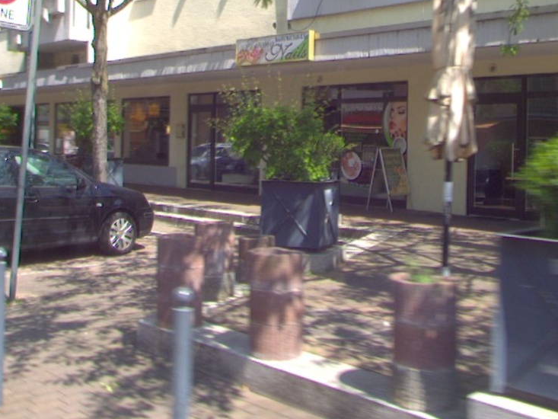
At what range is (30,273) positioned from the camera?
28.8 feet

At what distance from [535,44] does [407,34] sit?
216cm

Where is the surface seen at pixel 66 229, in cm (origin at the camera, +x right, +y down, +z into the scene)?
(-275, 24, 974)

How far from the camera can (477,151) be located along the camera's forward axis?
609 cm

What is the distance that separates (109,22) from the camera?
11.7m

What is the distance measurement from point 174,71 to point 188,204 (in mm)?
3182

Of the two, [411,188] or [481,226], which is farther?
[411,188]

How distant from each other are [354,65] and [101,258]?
6.40m

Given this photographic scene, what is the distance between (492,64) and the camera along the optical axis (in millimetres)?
12905

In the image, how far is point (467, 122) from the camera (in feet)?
19.9

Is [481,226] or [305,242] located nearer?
[305,242]

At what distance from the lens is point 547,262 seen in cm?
857

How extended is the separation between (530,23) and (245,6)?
8.93 m

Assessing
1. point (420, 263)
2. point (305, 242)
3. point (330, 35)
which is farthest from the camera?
point (330, 35)

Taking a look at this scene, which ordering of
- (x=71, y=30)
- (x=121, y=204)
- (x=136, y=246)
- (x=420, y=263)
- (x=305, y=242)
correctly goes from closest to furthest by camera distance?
1. (x=305, y=242)
2. (x=420, y=263)
3. (x=121, y=204)
4. (x=136, y=246)
5. (x=71, y=30)

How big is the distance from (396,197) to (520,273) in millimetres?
6881

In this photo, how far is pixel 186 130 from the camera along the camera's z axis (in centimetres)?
1950

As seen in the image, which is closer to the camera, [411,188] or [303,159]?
[303,159]

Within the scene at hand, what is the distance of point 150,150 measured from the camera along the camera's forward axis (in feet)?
84.2

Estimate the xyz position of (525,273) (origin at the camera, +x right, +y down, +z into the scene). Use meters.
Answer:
(2.53, 0.63, 7.79)

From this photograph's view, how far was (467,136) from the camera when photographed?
6.07m

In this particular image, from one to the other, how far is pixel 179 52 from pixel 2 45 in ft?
48.1

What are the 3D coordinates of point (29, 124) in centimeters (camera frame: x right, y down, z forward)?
(-1006, -329, 2994)
